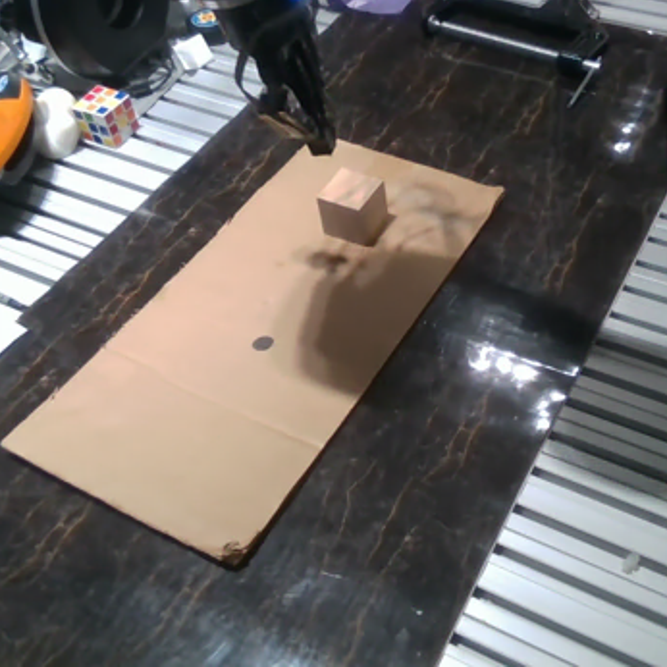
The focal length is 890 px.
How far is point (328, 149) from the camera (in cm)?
82.9
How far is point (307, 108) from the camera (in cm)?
78.6
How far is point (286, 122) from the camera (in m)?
0.762
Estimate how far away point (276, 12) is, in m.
0.706
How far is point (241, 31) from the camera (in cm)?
71.3
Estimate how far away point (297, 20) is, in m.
0.723
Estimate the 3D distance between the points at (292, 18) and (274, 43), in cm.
2.4
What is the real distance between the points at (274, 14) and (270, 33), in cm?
1.6
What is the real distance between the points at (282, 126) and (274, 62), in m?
0.061
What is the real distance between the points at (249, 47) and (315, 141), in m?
0.117
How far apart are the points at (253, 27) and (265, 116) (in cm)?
7.3
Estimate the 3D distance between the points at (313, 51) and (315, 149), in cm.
8.8
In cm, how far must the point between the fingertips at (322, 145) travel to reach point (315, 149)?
2.1
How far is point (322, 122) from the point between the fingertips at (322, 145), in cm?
2.4
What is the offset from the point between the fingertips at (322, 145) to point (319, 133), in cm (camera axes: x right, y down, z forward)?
0.0, -0.6, -2.6
